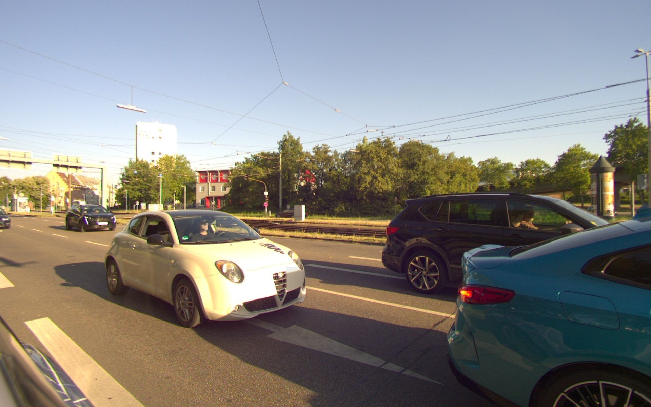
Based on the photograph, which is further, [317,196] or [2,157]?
[317,196]

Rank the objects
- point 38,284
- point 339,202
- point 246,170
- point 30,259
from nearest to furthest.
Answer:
point 38,284, point 30,259, point 339,202, point 246,170

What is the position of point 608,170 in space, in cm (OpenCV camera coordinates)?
(2274, -243, 2672)

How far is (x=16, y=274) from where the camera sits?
7.65m

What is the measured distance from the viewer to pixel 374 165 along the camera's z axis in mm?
46705

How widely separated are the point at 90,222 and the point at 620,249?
80.3 ft

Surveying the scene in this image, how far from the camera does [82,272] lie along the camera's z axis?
7880mm

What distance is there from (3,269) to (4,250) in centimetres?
540

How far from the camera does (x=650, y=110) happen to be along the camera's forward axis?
1113 inches

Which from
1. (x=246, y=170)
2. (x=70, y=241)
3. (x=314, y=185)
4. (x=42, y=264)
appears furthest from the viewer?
(x=246, y=170)

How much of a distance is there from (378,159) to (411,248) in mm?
51555

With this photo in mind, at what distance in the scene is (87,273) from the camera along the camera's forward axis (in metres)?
7.76

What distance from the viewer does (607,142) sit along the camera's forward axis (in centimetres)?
5967

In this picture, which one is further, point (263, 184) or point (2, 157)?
point (263, 184)

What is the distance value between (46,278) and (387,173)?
144 ft

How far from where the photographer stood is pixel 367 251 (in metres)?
11.5

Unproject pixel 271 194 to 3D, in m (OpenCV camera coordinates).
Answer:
(-9.44, -1.52, 65.18)

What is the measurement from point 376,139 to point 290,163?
20822 millimetres

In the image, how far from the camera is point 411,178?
151 feet

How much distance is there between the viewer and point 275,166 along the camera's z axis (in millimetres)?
65471

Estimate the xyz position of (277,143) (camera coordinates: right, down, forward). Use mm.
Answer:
(-8002, -10664, 62785)

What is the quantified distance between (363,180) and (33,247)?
3782cm

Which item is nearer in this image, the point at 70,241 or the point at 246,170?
the point at 70,241
